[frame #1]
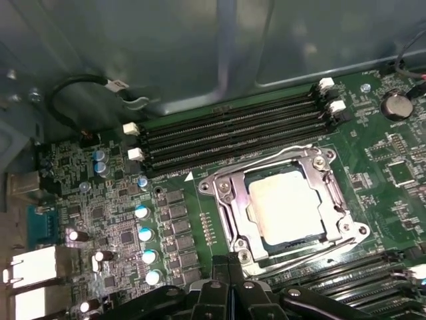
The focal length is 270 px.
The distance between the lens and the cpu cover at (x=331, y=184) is 18.0 centimeters.
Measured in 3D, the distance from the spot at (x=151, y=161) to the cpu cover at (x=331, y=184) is 12.5 centimeters.
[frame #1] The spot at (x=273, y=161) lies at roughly 18.9 centimeters from the camera.
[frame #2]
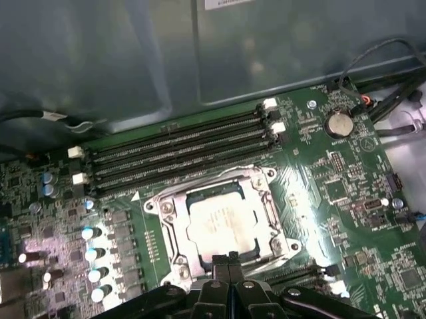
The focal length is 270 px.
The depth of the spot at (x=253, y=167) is 19.9 centimeters.
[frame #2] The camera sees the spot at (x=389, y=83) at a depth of 24.1 centimeters.
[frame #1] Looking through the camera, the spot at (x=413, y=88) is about 20.3 centimeters away.
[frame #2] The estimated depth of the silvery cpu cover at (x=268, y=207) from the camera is 19.2 centimeters.
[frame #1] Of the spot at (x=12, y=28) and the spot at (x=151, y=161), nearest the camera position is the spot at (x=12, y=28).
